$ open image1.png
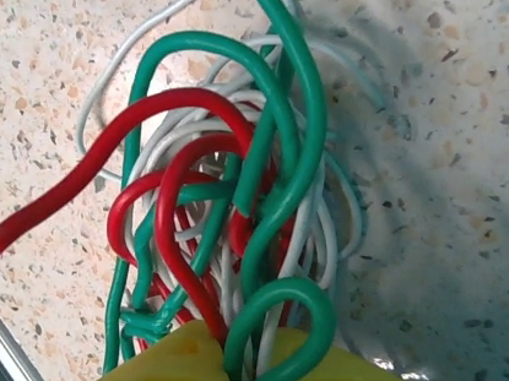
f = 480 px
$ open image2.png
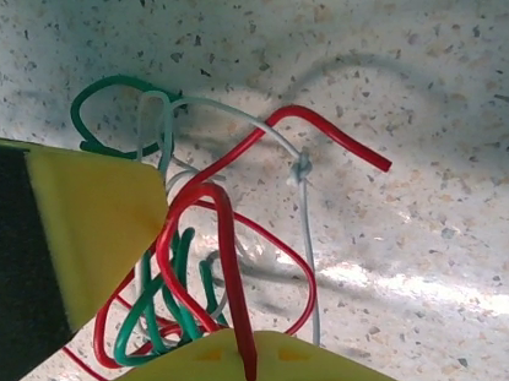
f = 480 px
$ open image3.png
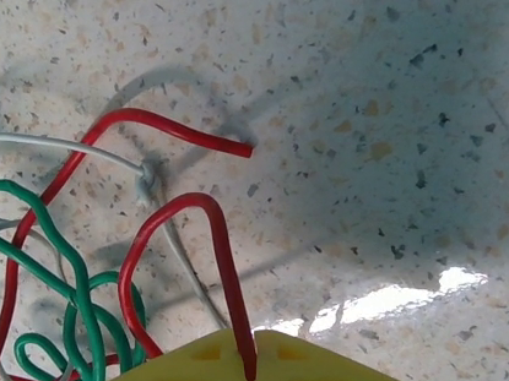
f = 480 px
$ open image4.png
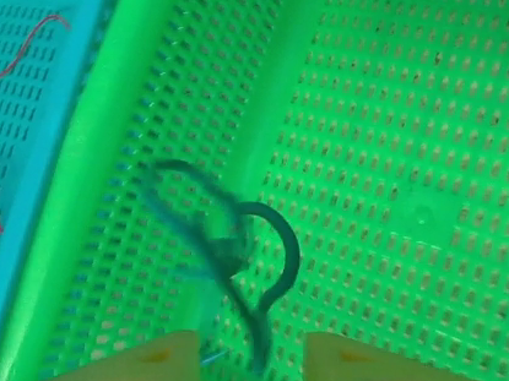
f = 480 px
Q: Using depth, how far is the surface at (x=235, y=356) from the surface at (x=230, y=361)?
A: 0.5cm
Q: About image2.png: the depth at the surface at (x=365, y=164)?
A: 13.6cm
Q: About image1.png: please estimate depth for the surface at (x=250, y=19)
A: 9.9cm
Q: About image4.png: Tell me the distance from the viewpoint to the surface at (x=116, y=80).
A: 19.5cm
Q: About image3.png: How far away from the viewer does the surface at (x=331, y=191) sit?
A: 10.5cm
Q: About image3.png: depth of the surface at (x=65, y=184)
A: 12.7cm
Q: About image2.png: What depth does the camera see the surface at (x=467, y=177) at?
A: 12.5cm
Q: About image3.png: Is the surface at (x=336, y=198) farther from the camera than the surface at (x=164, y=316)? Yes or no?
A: no
